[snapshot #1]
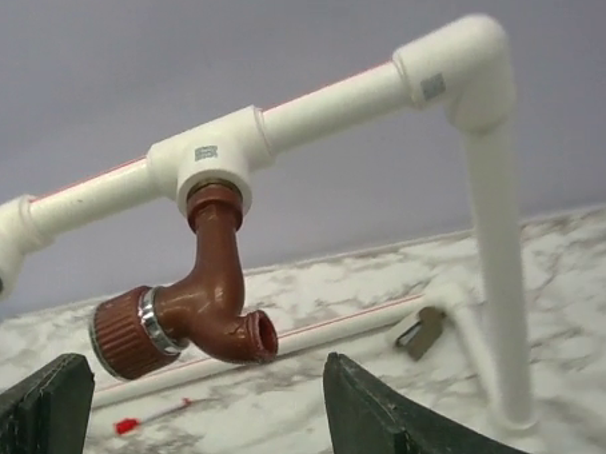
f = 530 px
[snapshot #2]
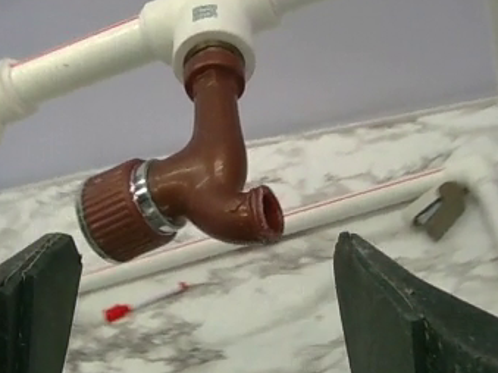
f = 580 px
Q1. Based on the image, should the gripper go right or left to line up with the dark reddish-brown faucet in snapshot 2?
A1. Left.

